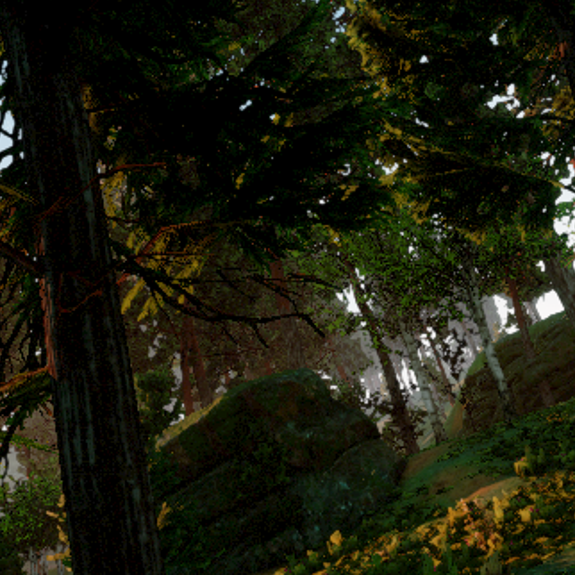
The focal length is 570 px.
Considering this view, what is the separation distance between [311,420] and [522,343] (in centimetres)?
3114

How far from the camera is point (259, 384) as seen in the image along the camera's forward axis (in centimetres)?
1642

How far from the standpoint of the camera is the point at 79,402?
1.43m

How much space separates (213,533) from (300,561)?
340 cm

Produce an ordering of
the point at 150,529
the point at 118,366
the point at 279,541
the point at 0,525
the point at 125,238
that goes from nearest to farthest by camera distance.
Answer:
the point at 150,529, the point at 118,366, the point at 279,541, the point at 0,525, the point at 125,238

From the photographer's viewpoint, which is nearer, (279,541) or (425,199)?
(425,199)

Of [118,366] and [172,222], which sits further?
[172,222]

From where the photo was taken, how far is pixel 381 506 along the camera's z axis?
14.7 metres

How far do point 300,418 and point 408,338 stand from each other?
17726 mm

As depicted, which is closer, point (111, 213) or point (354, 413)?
point (111, 213)

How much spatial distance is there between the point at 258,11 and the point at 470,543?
1421 inches

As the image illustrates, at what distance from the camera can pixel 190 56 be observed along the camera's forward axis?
1.78 meters

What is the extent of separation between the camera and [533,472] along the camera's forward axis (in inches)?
461

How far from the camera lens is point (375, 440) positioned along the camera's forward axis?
1757cm

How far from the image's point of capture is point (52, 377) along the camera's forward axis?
1495 millimetres

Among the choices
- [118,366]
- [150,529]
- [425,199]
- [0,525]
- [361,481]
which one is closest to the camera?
[150,529]

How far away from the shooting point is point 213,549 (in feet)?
48.4

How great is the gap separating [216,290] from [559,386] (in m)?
25.0

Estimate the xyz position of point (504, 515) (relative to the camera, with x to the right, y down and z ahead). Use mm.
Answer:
(3807, 3980, 9500)

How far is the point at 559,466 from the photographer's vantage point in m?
11.5

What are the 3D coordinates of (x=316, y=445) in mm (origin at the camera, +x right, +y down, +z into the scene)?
(908, 4384, 15868)

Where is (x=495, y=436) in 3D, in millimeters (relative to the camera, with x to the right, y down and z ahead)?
(5881, 4200, 15335)

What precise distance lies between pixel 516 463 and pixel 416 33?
368 inches
